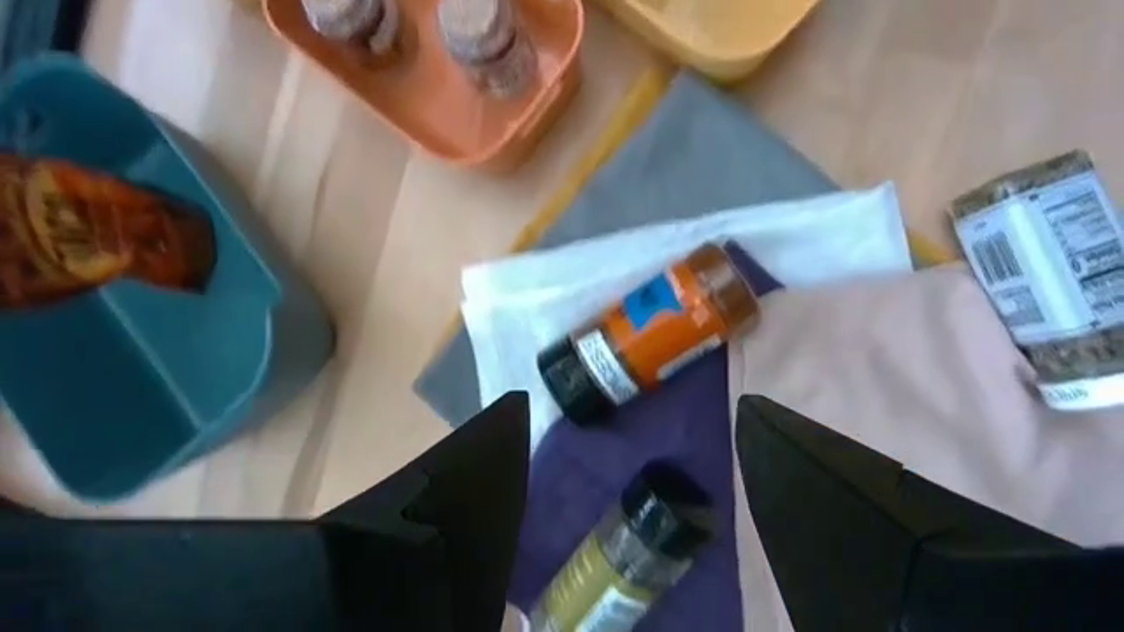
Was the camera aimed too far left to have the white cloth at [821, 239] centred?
yes
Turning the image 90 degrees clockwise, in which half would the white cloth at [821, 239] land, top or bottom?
bottom
